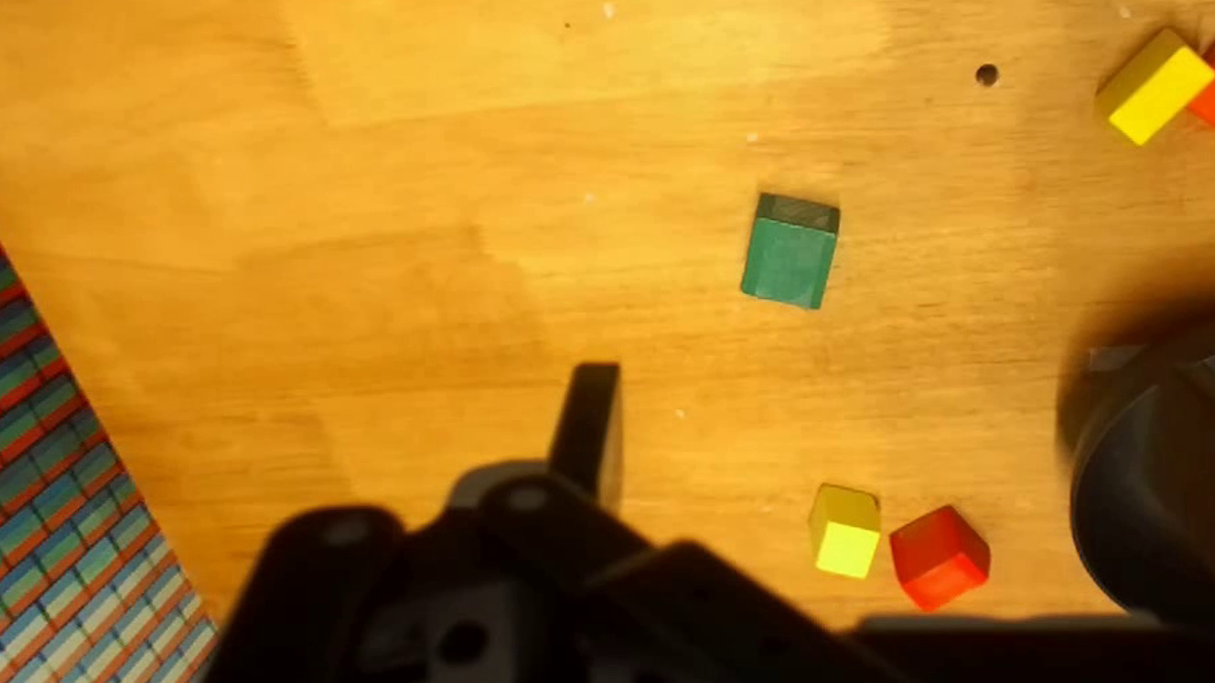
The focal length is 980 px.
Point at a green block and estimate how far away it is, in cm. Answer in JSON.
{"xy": [795, 230], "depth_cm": 42.6}
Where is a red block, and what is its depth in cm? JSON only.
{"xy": [938, 545], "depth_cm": 51.2}
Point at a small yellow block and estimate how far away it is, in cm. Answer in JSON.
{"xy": [1164, 75], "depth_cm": 37.0}
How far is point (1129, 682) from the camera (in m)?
0.088
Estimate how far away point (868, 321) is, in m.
0.476
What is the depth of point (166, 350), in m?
0.554
